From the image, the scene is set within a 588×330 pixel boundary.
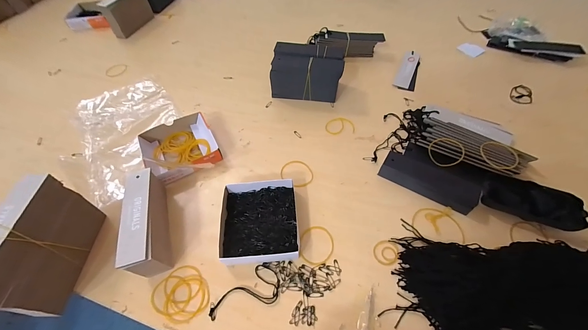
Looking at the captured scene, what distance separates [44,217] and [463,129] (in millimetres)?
565

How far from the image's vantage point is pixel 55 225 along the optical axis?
11.09 inches

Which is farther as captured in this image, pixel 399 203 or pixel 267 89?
pixel 267 89

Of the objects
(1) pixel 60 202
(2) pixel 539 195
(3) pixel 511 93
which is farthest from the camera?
(3) pixel 511 93

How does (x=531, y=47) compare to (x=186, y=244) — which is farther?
(x=531, y=47)

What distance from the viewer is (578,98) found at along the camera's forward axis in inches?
18.13

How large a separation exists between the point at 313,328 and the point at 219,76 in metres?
0.494

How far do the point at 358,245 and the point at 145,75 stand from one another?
0.544 m

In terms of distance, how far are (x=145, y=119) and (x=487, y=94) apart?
0.646 meters

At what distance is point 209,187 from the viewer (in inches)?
15.03

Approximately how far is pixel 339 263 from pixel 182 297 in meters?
0.192

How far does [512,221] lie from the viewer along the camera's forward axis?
0.330 metres

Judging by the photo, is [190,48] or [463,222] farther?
[190,48]

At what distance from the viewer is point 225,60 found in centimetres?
58.2

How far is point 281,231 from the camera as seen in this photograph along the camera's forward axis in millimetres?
327

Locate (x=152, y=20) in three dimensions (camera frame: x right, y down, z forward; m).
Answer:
(-0.391, -0.402, 0.691)

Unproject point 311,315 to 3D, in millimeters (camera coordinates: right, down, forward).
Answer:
(19, 169, 279)

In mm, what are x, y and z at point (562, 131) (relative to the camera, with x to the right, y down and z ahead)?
(452, -57, 419)

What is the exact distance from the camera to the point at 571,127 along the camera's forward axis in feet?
1.388

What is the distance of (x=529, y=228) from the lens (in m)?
0.327

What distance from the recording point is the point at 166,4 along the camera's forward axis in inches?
28.91

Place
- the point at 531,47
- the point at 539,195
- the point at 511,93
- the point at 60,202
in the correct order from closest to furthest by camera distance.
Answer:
the point at 60,202
the point at 539,195
the point at 511,93
the point at 531,47

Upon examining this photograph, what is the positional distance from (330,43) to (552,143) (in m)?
0.429
